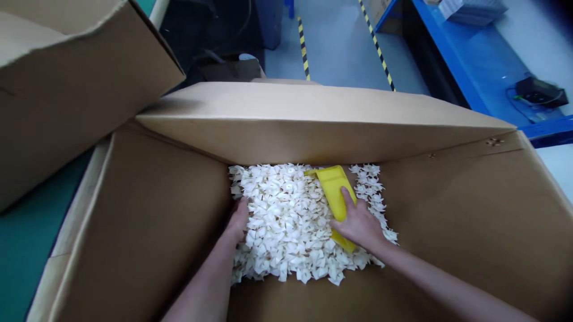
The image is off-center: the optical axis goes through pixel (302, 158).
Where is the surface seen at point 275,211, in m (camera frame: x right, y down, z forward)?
(-0.065, 0.173, 0.345)

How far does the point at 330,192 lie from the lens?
0.329 metres

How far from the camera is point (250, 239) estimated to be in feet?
1.100

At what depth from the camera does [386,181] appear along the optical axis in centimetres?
50.2

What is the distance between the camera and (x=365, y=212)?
0.309 m

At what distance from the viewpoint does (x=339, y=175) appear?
0.343 metres

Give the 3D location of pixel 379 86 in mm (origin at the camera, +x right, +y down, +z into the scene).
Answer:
(695, -863, 1274)

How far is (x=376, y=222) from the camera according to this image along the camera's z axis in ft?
0.970

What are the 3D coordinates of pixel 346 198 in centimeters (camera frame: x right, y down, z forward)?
(10.0, 11.9, 32.1)

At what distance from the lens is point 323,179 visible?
332mm

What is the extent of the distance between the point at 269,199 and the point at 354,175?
1.102 ft

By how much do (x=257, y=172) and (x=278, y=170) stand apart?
0.203 feet

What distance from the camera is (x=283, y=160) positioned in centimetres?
42.2

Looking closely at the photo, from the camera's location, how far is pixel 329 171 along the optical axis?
33.8cm
